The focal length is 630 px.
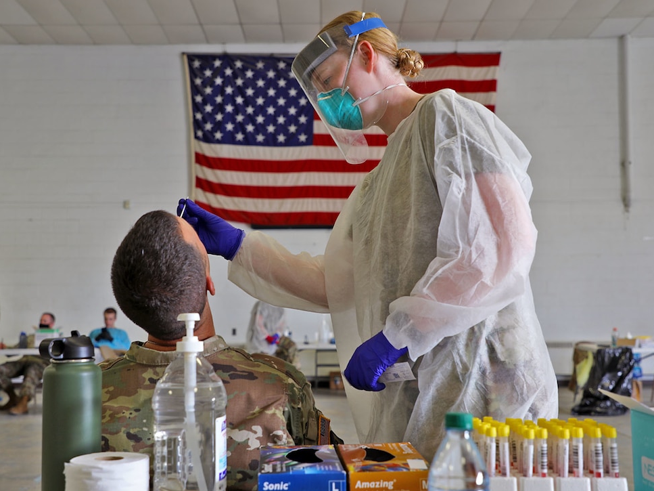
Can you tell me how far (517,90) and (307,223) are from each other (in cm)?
323

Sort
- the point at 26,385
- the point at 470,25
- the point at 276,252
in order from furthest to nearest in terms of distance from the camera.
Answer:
the point at 470,25, the point at 26,385, the point at 276,252

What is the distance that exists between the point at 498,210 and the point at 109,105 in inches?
306

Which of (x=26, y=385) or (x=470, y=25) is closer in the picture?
(x=26, y=385)

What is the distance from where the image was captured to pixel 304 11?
7311mm

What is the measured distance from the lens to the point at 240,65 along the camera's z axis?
26.1 ft

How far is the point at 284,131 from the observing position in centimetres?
787

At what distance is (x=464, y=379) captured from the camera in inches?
48.1

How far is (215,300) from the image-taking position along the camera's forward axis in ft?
26.0

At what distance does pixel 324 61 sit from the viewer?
1.58 m

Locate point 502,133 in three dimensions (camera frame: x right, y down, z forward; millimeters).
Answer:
(384, -246, 1373)

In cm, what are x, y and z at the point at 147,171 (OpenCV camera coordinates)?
(-232, -95, 809)

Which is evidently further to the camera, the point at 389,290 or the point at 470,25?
the point at 470,25

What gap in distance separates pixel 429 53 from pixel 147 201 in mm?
4101

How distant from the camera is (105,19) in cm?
747

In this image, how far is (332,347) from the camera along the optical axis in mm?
7278

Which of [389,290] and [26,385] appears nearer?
[389,290]

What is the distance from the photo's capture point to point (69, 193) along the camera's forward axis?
8035 millimetres

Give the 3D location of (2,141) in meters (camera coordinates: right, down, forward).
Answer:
(-4.18, -1.34, 8.03)

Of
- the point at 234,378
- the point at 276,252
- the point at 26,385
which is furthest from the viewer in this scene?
the point at 26,385

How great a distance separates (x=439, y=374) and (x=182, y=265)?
0.55m

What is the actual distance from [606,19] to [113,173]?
21.2 feet

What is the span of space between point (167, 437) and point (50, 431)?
0.16 meters
